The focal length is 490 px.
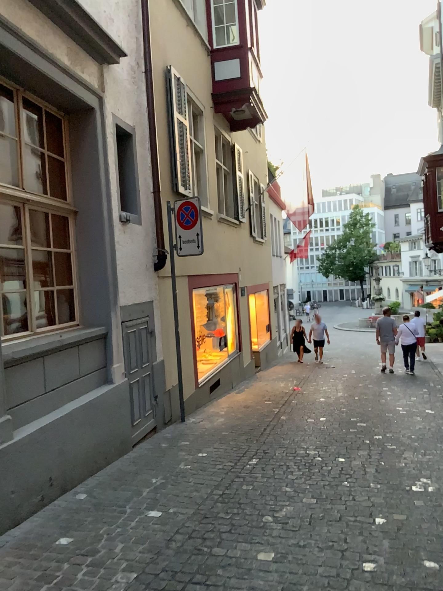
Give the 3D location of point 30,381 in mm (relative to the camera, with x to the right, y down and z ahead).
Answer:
(-1502, 724, 3883)

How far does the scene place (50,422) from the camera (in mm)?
3973

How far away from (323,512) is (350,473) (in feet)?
3.07

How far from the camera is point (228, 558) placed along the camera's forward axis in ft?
9.82

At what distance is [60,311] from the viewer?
493 centimetres

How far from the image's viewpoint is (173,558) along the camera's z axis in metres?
3.02

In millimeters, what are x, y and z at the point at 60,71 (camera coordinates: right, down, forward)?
(-1440, -1950, 4418)

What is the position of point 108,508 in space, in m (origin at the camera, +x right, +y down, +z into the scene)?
(-0.87, 1.69, 3.81)

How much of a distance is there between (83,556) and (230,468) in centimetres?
189

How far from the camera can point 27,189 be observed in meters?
4.68

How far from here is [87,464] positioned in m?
4.53

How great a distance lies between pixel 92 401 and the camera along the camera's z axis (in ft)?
15.3

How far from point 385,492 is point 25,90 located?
186 inches

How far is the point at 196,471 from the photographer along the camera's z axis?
15.3 feet

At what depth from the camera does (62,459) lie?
13.5 ft
